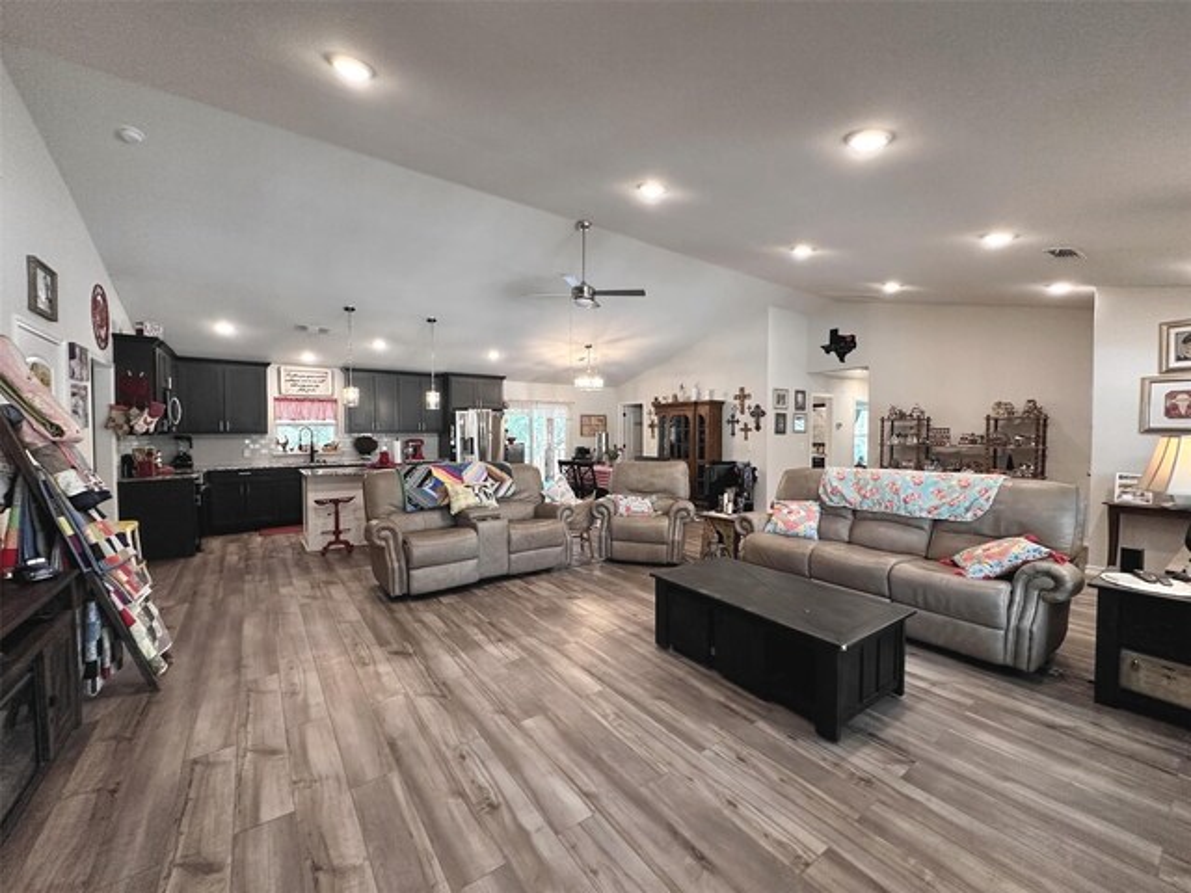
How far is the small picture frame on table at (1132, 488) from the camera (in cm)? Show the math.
Edges: (1112, 496), (1153, 496)
True size ≈ 34.0 cm
Size in pixels = 1153 - 1112 = 41 px
Focal length ≈ 500 px
Distance from the camera = focal length × true size / size in pixels = 500 × 34.0 / 41 = 414.6 cm
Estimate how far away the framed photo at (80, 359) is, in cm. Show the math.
Edges: (78, 343), (79, 383)
True size ≈ 28.1 cm
Size in pixels = √((79 - 78)² + (383 - 343)²) = 40 px
Distance from the camera = focal length × true size / size in pixels = 500 × 28.1 / 40 = 351.2 cm
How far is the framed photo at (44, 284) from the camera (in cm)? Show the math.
Edges: (41, 260), (43, 319)
True size ≈ 34.1 cm
Size in pixels = √((43 - 41)² + (319 - 260)²) = 59 px
Distance from the camera = focal length × true size / size in pixels = 500 × 34.1 / 59 = 289.0 cm
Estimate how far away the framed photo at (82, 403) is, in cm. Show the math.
Edges: (80, 383), (81, 429)
True size ≈ 32.7 cm
Size in pixels = √((81 - 80)² + (429 - 383)²) = 46 px
Distance from the camera = focal length × true size / size in pixels = 500 × 32.7 / 46 = 355.4 cm
